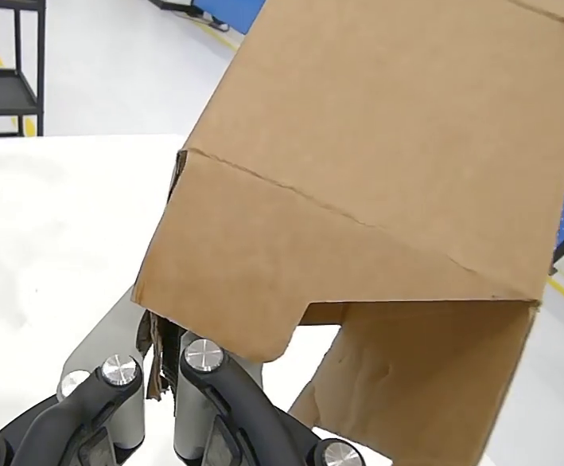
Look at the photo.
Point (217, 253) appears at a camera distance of 9 cm.
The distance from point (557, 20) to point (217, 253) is 13 cm.
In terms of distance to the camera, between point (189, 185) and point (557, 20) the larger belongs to point (557, 20).
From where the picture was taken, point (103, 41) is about 278 cm away.
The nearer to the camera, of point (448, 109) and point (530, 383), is point (448, 109).
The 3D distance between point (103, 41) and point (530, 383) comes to 330 cm.
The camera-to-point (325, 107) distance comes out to 11 cm.
